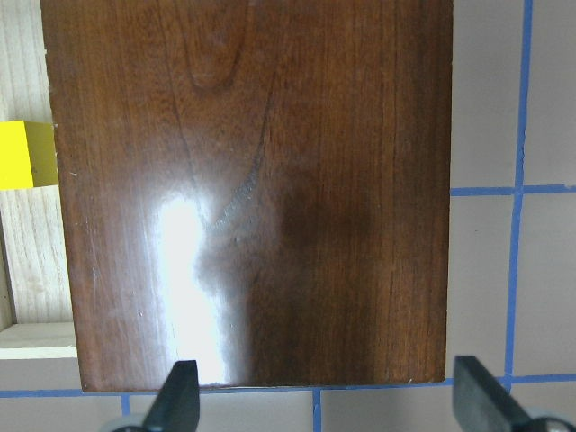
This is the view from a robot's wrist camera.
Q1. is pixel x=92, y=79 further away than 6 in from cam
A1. Yes

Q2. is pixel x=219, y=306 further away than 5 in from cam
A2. Yes

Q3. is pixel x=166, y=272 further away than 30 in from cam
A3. No

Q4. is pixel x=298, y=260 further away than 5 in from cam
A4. Yes

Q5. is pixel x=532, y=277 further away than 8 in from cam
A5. Yes

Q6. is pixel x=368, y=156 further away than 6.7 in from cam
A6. Yes

